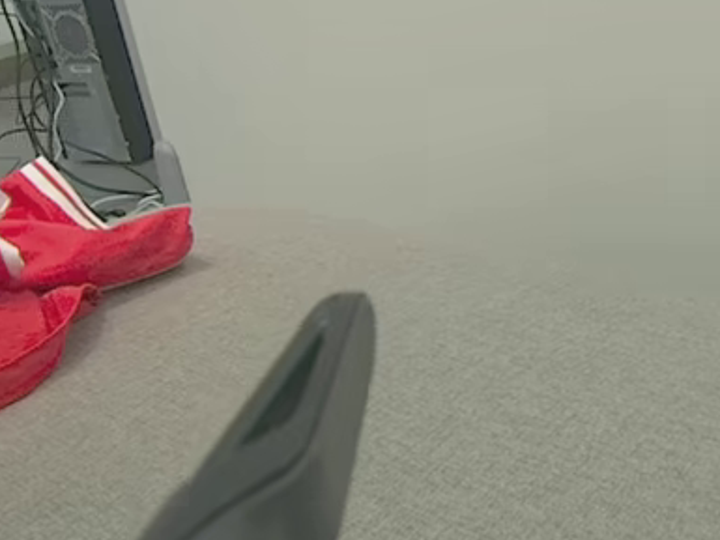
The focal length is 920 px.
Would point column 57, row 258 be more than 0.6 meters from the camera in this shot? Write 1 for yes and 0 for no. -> 0
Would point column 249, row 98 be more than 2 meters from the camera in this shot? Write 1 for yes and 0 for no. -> 0
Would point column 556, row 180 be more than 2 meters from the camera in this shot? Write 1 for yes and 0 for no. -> 0
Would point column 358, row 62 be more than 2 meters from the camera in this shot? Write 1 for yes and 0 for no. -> 0
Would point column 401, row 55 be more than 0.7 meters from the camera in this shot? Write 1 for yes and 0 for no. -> 1
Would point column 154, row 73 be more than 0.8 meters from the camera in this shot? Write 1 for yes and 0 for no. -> 1
